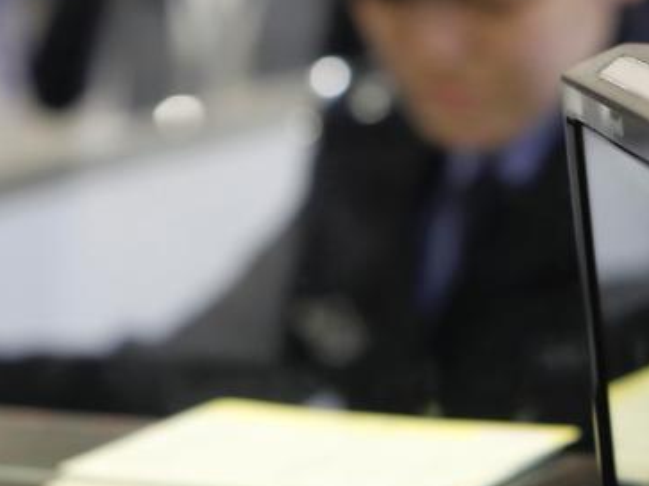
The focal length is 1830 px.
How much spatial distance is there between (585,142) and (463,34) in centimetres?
102

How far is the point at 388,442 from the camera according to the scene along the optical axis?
32.7 inches

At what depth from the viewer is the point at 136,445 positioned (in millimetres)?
873

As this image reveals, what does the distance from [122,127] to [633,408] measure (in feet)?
7.20

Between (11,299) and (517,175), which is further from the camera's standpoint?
(11,299)

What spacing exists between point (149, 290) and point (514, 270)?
938 mm

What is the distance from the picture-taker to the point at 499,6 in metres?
1.53

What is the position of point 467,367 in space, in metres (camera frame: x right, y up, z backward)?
(0.08, -0.07, -1.04)

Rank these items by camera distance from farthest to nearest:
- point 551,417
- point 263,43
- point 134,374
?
point 263,43 → point 134,374 → point 551,417

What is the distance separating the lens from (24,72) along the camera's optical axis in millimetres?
4486

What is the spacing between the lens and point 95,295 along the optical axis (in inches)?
90.5

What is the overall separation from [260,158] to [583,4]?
0.76 m

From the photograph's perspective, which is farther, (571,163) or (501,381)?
(501,381)

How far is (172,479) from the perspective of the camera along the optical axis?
2.67 ft

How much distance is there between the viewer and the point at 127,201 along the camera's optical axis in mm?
2272

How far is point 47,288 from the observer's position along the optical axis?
7.62 ft

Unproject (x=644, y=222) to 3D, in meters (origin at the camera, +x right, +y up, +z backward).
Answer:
(0.09, 0.01, -0.50)

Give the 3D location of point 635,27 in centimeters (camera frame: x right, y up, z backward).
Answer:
(20, 14, -118)

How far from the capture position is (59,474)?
0.84 m

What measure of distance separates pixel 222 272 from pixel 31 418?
0.76 m

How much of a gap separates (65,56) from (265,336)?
1.74m

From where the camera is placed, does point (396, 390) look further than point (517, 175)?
No

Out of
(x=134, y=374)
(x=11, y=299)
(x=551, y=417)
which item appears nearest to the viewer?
(x=551, y=417)
